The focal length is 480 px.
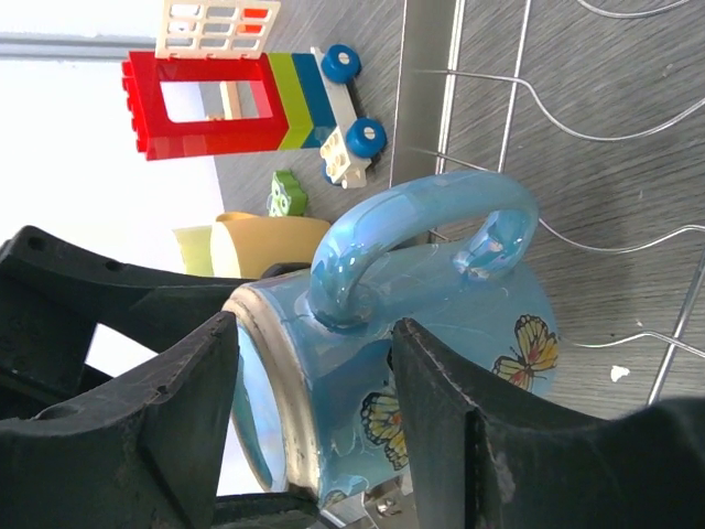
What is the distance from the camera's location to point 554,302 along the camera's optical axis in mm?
250

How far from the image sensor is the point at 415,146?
0.740 feet

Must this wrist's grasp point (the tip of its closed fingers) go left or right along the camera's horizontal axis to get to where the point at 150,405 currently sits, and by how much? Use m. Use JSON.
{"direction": "left", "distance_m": 0.022}

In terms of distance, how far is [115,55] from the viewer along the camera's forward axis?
0.760m

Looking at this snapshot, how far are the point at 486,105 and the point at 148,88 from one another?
0.683 feet

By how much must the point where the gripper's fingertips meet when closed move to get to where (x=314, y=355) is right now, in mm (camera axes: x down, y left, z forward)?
(7, -1, -6)

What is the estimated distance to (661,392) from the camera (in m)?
0.211

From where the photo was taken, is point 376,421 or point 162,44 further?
point 162,44

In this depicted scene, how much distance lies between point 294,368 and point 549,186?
0.549ft

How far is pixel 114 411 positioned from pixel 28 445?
3.1 centimetres

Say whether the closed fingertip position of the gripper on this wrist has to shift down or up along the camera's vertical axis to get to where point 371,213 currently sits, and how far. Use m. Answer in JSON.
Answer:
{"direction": "up", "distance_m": 0.034}

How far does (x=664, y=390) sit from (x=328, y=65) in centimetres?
29.0

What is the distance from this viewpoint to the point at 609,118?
0.211m

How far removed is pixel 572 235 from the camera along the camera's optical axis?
0.236 meters

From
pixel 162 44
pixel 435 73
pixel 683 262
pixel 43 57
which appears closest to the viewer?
pixel 683 262

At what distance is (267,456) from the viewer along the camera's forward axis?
17.0cm

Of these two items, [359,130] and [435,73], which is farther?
[359,130]

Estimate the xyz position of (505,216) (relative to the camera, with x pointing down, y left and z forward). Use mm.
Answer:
(-16, -52, 165)

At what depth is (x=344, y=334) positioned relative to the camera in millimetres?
148

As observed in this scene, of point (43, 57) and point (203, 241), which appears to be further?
point (43, 57)

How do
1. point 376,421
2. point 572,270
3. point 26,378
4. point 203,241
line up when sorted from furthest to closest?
point 203,241 → point 572,270 → point 26,378 → point 376,421

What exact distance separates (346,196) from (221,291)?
22.5 cm

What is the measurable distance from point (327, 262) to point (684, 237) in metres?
0.149

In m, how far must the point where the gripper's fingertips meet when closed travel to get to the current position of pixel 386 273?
0.032

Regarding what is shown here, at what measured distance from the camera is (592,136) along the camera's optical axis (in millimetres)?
219

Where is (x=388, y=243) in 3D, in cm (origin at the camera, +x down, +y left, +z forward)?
(-0.6, -1.0, 13.3)

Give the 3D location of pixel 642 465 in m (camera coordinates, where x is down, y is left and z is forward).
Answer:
(0.017, -0.024, 0.041)
